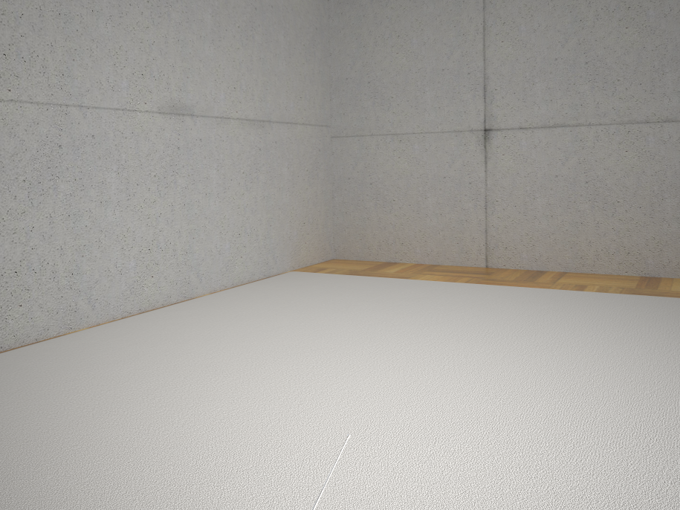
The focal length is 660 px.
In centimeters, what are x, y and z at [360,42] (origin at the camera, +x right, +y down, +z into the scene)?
(17, -182, 552)

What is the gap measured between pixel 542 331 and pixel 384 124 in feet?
9.00

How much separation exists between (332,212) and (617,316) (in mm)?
2877

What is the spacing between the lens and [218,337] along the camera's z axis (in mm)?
3311

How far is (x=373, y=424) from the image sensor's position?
2.19m

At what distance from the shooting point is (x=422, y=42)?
207 inches

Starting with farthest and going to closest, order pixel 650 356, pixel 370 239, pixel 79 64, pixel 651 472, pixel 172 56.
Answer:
pixel 370 239
pixel 172 56
pixel 79 64
pixel 650 356
pixel 651 472

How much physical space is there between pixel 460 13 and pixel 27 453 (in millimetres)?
4366

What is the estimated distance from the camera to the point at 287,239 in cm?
526

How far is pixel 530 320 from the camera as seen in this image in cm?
352

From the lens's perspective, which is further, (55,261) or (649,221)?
(649,221)

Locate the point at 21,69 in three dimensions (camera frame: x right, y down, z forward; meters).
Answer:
(-1.54, -0.90, 3.13)

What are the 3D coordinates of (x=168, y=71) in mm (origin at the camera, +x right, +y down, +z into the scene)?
(-1061, -1131, 3986)

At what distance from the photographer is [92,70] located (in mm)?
3490

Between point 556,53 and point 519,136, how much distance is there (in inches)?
26.1

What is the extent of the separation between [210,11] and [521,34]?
7.60 feet

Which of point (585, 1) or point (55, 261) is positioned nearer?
point (55, 261)

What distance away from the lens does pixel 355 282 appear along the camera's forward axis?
4.75 metres

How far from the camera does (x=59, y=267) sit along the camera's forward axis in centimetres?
340

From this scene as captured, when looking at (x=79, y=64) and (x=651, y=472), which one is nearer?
(x=651, y=472)

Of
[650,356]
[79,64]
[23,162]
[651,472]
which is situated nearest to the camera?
[651,472]

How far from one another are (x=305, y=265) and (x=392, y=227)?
809 millimetres

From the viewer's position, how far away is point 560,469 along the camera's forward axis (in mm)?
1849
